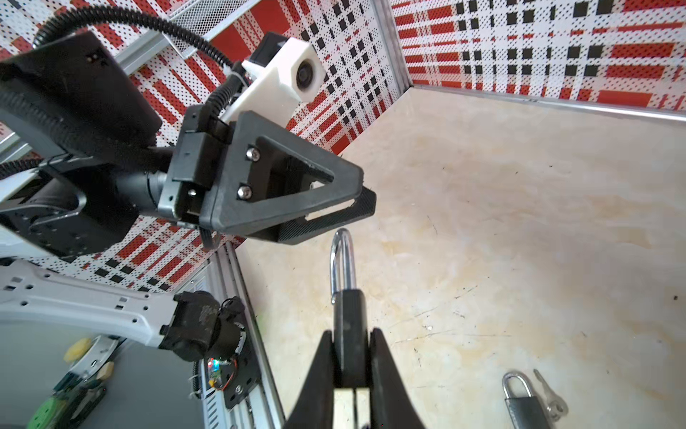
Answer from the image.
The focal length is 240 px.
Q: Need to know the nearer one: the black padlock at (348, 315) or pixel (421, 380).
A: black padlock at (348, 315)
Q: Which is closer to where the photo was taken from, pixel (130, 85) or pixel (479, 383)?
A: pixel (130, 85)
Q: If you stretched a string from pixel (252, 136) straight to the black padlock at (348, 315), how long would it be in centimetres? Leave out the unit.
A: 10.7
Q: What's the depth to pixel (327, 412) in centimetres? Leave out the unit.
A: 6.1
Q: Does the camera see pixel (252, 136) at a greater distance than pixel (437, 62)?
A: no
